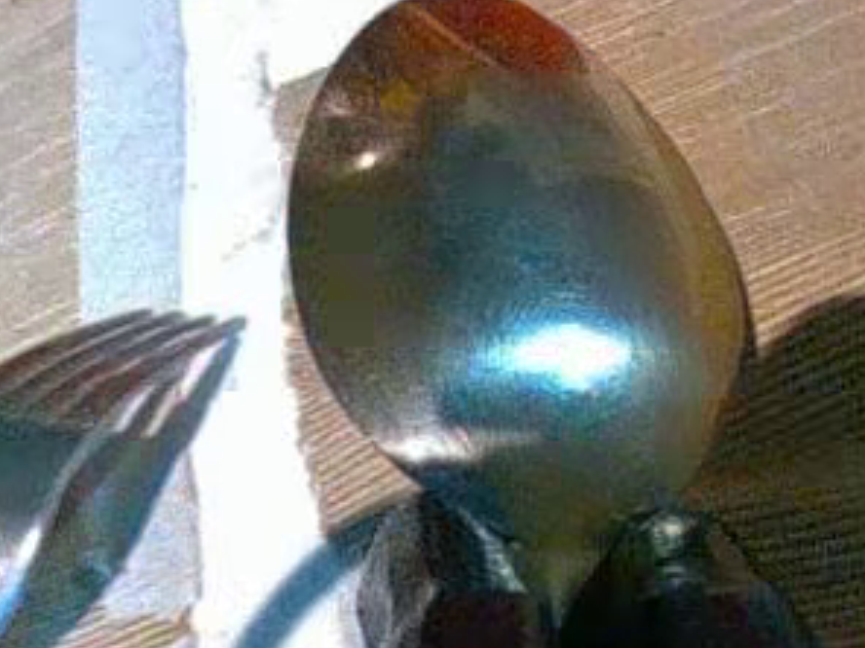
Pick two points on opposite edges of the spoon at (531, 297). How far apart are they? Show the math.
True size ≈ 4.8 cm
Edge pixels: (323, 89), (701, 466)
Size in pixels = sqrt((701 - 323)^2 + (466 - 89)^2) = 534 px
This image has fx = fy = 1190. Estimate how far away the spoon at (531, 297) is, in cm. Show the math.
Depth = focal length * true size / size in pixels = 1190 * 4.8 / 534 = 10.7 cm
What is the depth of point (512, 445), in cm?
10.0
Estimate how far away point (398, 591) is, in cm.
9.2
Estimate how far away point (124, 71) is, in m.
0.20
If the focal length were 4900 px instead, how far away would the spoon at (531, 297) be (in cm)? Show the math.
Depth = focal length * true size / size in pixels = 4900 * 4.8 / 534 = 44.0 cm
